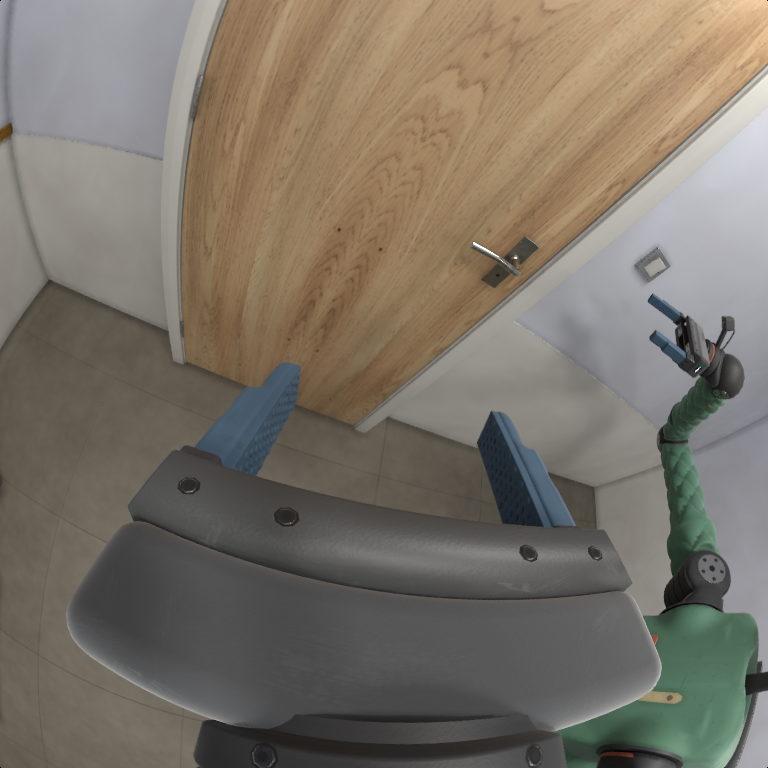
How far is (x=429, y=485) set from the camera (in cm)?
148.6

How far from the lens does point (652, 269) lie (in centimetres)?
62.5

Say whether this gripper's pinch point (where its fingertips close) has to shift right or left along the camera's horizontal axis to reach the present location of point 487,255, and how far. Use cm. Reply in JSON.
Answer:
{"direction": "right", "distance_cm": 19.0}

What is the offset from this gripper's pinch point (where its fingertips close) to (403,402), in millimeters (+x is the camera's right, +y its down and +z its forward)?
(65, 56, 1014)

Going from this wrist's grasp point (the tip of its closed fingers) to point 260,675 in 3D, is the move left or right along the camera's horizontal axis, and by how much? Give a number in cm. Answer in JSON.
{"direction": "left", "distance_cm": 2.1}

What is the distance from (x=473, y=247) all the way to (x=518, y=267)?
11.2 cm

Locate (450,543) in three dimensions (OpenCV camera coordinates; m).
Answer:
(0.013, 0.032, 0.058)

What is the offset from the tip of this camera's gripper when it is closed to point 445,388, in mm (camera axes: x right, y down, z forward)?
(237, 7, 1118)

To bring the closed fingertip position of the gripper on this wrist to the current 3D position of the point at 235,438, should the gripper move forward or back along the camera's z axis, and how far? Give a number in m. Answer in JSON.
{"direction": "back", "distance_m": 0.064}

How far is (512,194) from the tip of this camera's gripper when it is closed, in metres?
0.552

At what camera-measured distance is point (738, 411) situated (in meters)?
1.036

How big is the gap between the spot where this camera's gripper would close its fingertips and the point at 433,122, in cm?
51.9

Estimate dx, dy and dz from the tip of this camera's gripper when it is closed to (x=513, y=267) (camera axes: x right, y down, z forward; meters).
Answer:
(0.248, -0.237, 0.423)

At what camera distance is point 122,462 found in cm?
90.5

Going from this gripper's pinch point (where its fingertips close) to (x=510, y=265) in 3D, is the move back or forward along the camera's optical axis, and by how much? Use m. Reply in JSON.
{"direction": "forward", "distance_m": 0.419}

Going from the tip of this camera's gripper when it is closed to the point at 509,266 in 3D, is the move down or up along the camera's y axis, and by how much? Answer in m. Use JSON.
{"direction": "up", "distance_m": 0.237}

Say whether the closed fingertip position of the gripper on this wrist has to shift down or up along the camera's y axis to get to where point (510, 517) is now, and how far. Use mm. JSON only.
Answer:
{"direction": "down", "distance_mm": 38}

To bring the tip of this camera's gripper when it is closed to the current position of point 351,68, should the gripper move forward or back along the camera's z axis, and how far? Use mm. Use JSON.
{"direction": "forward", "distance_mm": 191}
